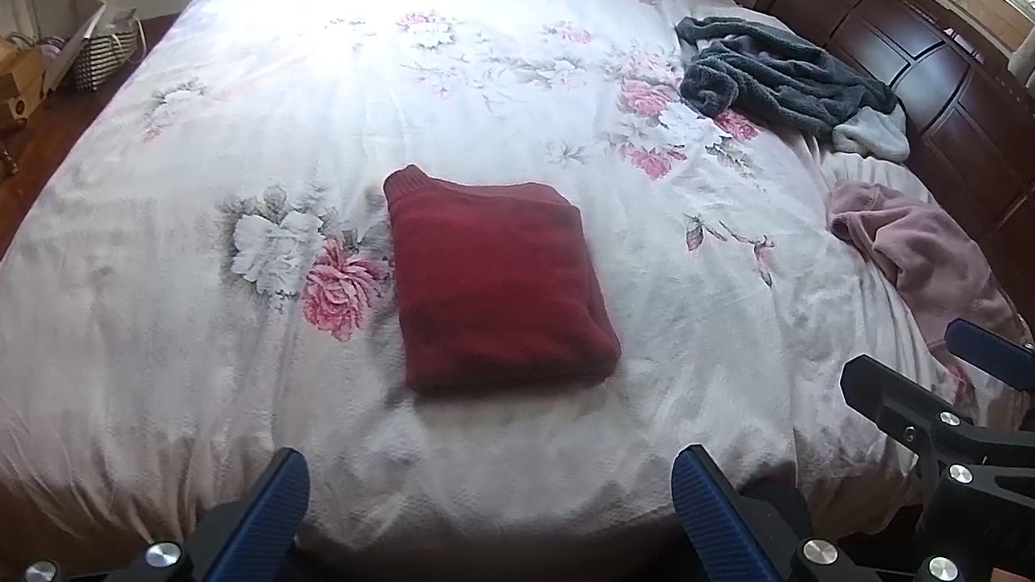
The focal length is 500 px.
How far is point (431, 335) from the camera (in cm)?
51.4
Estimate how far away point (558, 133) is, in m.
0.848
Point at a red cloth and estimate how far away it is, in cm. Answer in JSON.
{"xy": [500, 302], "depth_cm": 54.3}
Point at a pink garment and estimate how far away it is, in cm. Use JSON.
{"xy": [875, 222], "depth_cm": 77.1}
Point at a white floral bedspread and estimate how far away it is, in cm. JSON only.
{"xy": [189, 309], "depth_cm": 51.0}
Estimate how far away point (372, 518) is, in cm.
43.9
